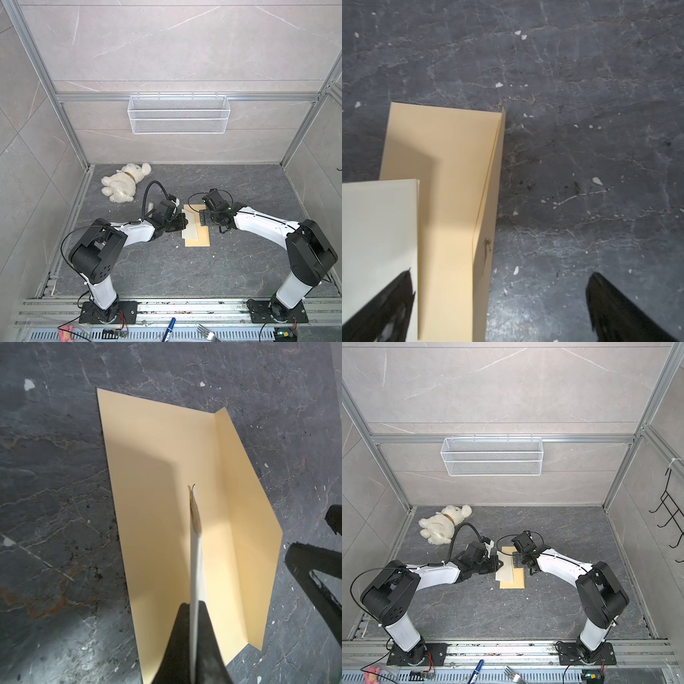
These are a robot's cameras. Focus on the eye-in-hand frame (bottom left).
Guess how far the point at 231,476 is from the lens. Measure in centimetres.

18.4

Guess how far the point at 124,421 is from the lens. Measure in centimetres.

13.9

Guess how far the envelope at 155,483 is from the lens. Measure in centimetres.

15.0

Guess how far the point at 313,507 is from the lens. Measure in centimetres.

31.1

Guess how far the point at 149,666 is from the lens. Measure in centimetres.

14.1

